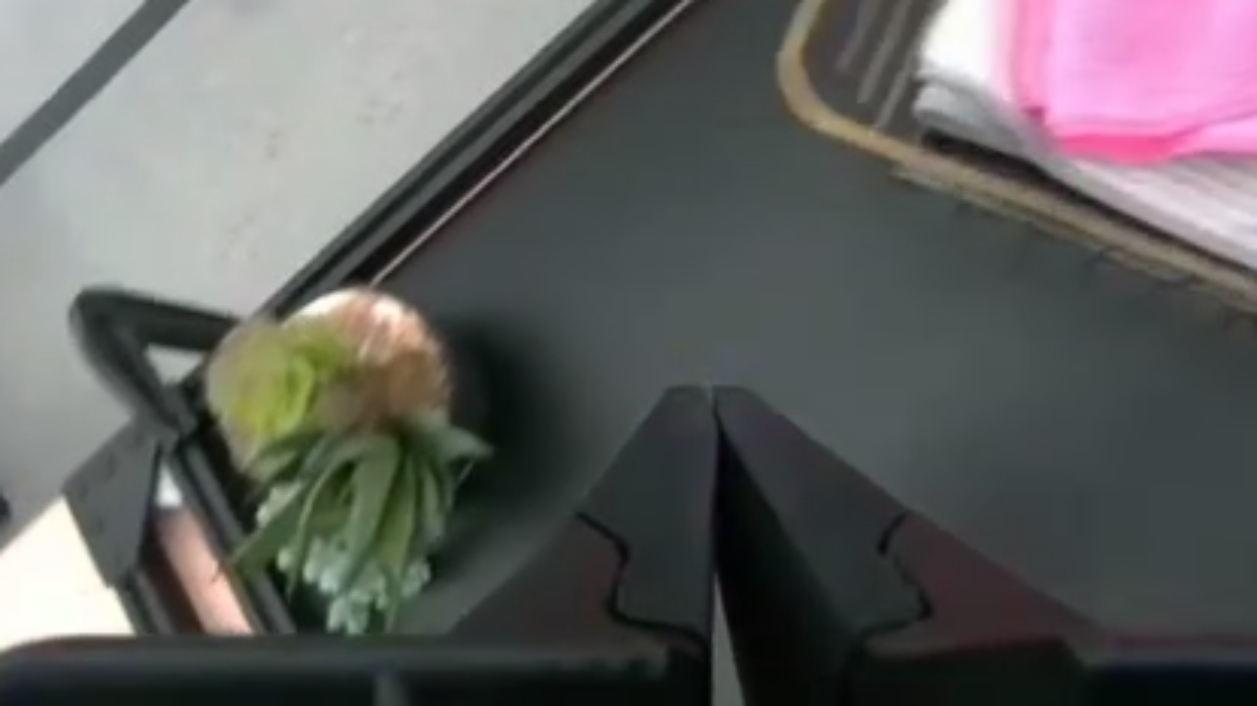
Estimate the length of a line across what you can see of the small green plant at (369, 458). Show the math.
Physical size ≈ 8.5 cm
Edge pixels: (248, 478), (485, 440)
Apparent size = √((485 − 248)² + (478 − 440)²) = 240 px
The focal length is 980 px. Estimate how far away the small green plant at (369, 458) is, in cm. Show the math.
Depth = focal length × physical size / apparent size = 980 × 8.5 / 240 = 34.7 cm
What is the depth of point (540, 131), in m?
0.460
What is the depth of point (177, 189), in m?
1.575
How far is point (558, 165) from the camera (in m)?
0.456
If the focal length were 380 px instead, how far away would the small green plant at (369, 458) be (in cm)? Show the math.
Depth = focal length × physical size / apparent size = 380 × 8.5 / 240 = 13.5 cm
